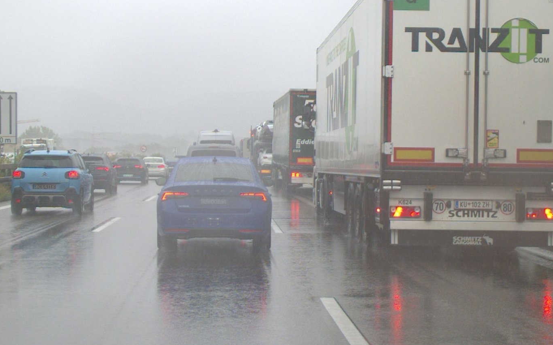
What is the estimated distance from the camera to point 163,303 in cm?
2025

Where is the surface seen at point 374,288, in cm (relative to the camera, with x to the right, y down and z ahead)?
(134, 157, 1891)

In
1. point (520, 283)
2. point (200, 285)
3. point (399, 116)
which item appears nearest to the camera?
point (399, 116)

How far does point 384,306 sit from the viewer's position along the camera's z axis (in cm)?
1882

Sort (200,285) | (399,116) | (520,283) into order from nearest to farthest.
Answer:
(399,116), (200,285), (520,283)

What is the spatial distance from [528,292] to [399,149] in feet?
110

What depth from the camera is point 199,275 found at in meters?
20.2

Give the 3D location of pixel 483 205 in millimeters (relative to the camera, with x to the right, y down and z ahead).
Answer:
(2816, 452, 19048)

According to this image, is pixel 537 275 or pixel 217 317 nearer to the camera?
pixel 217 317

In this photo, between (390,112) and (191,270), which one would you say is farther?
(191,270)

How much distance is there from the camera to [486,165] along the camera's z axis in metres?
18.9

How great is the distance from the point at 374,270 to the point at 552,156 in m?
2.86

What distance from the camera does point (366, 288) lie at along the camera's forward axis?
1892cm

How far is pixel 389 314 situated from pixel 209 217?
3.05 m

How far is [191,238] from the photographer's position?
20.5 meters

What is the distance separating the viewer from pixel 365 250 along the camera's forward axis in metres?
19.0

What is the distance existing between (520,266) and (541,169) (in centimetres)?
3293

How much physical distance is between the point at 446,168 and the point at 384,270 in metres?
1.61

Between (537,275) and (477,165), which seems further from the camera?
(537,275)

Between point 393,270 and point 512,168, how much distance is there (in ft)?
6.98

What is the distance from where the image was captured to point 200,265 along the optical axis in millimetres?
20330

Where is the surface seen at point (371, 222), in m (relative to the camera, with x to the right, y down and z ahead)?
(1.29, 0.68, 19.02)

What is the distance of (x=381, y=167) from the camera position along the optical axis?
1906 cm
